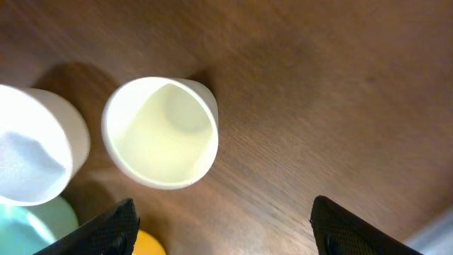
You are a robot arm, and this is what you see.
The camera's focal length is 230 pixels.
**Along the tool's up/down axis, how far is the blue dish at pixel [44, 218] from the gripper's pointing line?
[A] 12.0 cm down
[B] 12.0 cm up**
A

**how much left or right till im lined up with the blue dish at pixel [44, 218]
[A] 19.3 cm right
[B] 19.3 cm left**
B

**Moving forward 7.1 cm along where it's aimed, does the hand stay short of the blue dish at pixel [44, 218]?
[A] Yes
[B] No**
A

